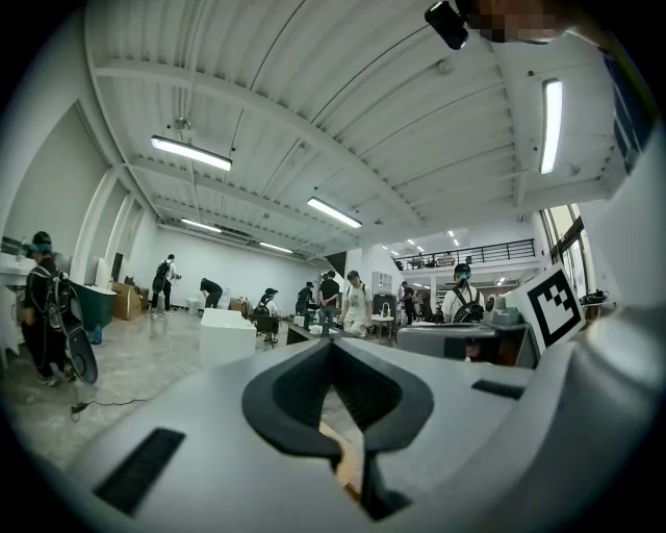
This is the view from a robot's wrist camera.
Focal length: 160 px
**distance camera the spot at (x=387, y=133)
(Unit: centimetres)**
about 138.4 cm

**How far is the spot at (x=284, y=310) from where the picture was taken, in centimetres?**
about 500.1 cm

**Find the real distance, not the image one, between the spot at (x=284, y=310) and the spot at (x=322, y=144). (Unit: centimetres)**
about 478.4 cm

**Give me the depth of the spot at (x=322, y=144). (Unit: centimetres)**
about 143.7 cm

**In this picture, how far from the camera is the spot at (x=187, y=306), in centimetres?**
about 383.6 cm

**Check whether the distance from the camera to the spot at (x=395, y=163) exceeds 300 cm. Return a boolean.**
false

